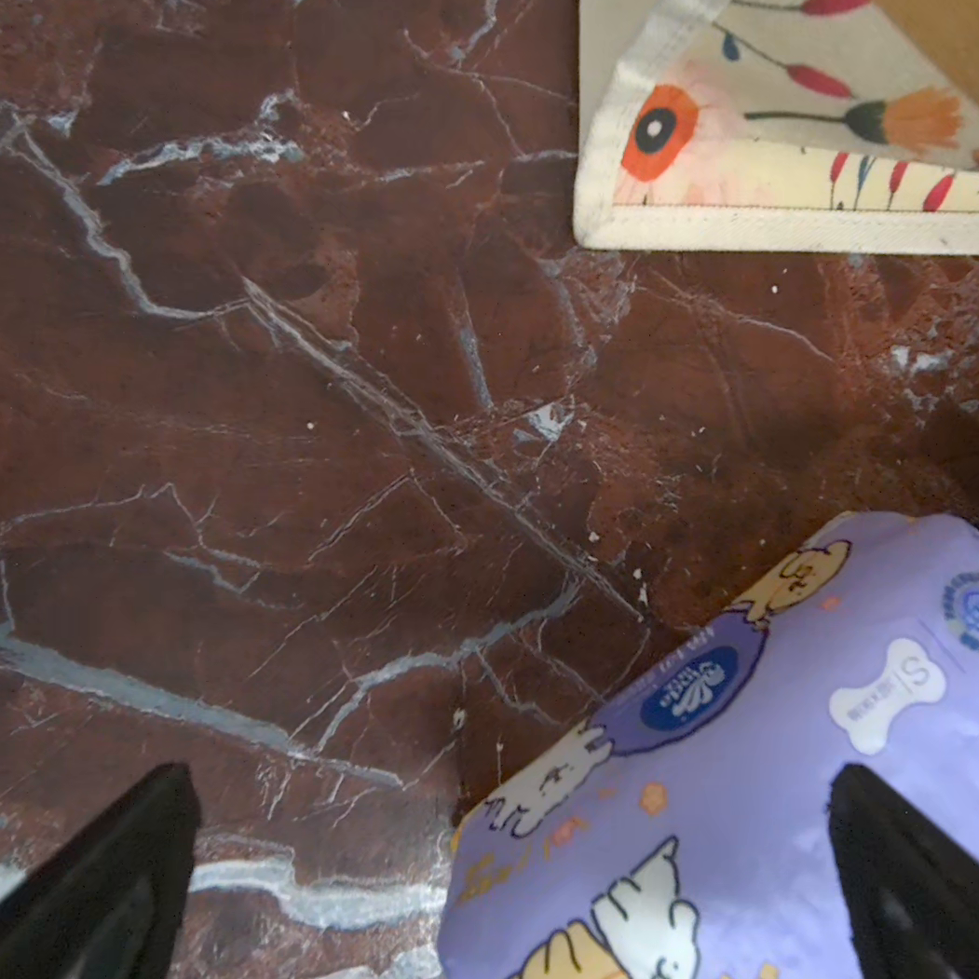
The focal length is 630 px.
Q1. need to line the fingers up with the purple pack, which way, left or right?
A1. right

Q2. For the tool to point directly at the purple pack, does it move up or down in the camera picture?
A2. down

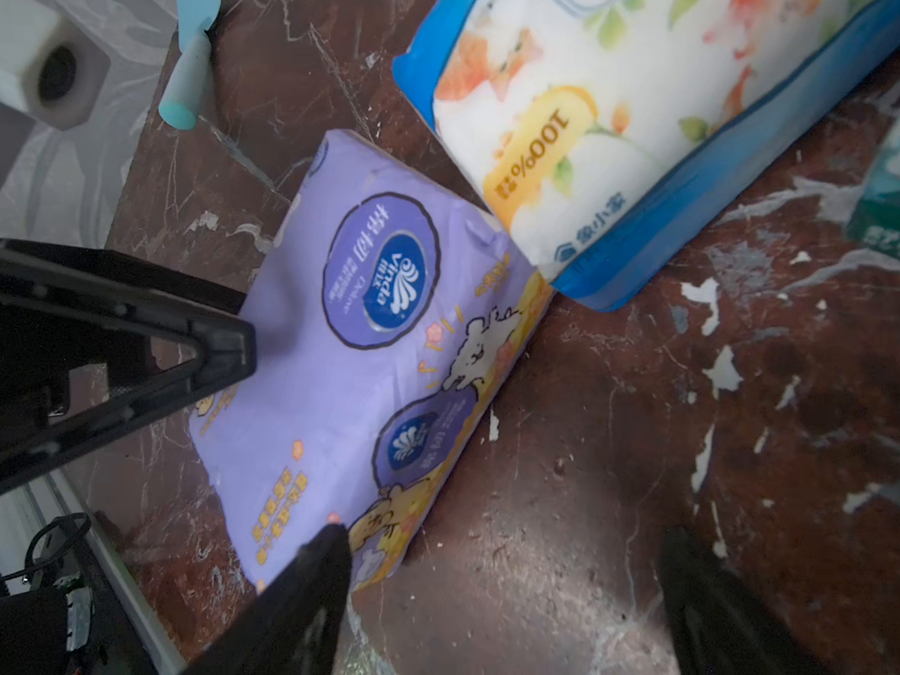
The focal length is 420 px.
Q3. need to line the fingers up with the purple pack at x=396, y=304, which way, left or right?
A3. left

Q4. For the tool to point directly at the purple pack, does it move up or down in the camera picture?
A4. up

